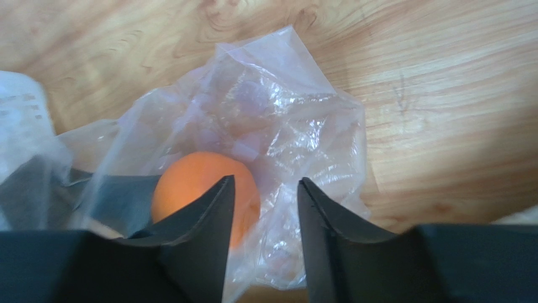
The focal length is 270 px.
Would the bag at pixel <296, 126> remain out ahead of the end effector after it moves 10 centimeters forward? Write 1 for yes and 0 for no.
0

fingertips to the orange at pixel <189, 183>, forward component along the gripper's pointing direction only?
About 1.1 centimeters, forward only.

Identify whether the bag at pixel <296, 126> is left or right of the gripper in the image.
Confirmed: right.

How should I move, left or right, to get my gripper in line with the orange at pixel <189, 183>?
I'm going with left.

